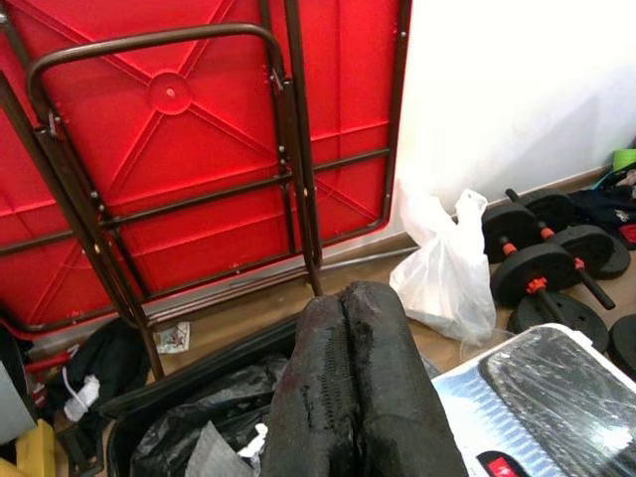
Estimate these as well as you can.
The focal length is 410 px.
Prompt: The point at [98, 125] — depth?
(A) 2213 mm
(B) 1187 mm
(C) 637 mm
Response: (C)

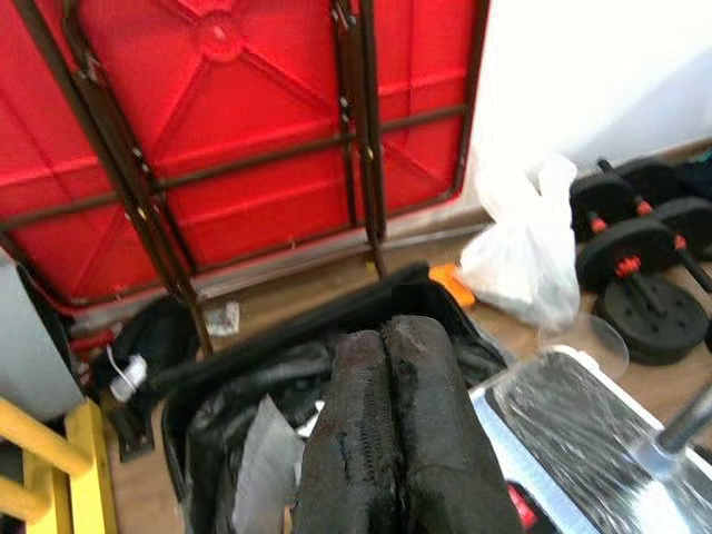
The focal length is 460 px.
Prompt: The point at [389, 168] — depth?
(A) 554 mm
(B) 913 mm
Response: (B)

